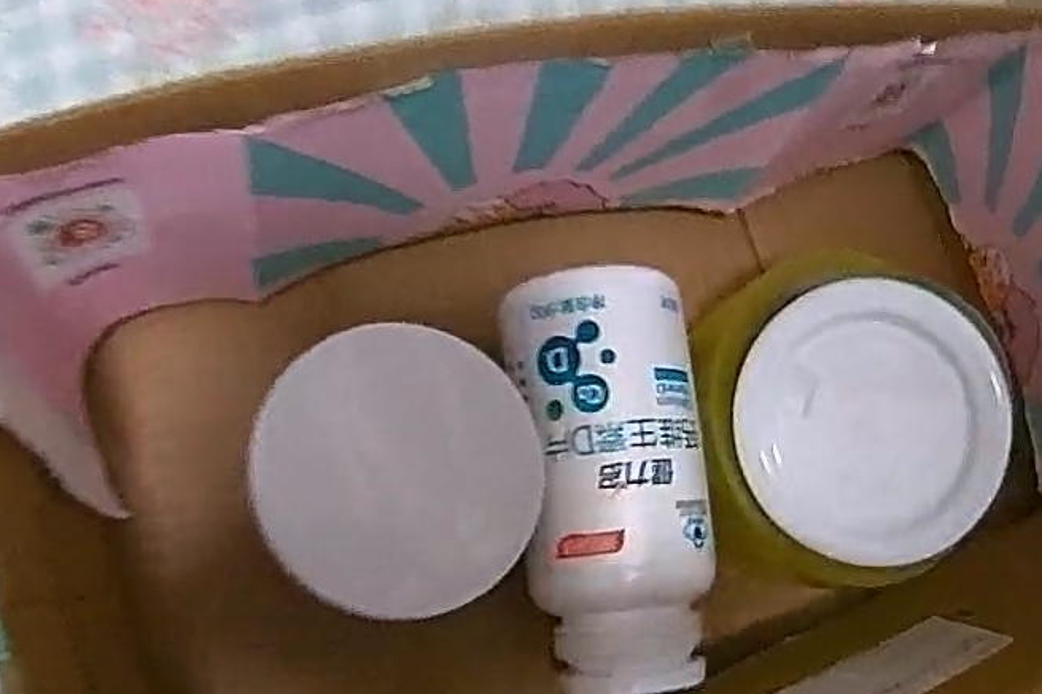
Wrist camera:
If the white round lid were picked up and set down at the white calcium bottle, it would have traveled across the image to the right.
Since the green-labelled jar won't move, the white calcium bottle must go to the right in the image to meet it.
